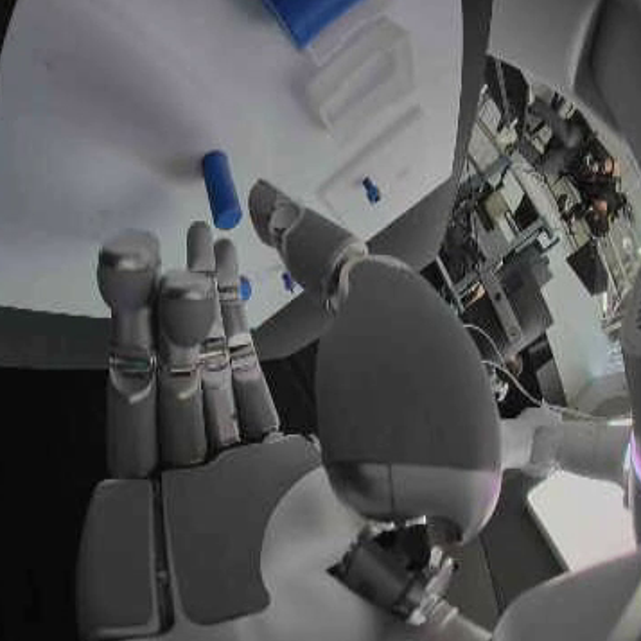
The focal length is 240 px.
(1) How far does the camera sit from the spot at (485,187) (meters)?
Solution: About 1.135 meters.
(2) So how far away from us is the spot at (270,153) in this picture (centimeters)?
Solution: About 14.8 centimeters.
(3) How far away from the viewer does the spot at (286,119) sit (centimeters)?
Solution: About 13.1 centimeters.
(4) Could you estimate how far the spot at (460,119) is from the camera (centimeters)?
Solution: About 20.9 centimeters.
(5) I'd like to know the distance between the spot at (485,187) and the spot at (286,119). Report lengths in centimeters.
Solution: About 148.6 centimeters.
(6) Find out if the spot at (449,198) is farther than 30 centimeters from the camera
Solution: Yes.
